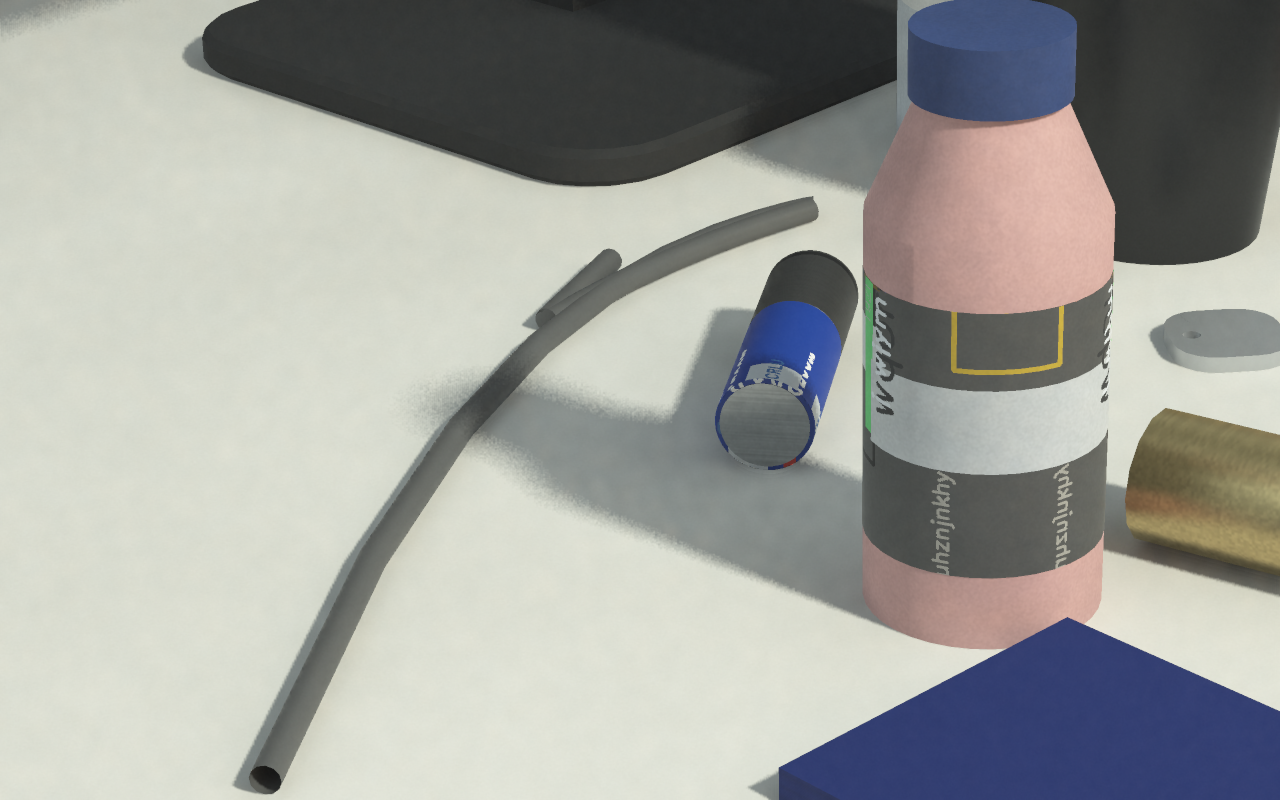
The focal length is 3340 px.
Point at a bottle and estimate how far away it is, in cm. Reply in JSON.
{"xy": [986, 336], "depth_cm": 59.6}
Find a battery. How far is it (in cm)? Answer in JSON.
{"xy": [787, 361], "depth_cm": 69.4}
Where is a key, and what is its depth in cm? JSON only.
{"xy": [1223, 340], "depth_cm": 73.9}
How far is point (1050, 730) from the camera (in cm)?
58.3
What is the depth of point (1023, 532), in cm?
61.4
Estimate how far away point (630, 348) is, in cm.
75.2
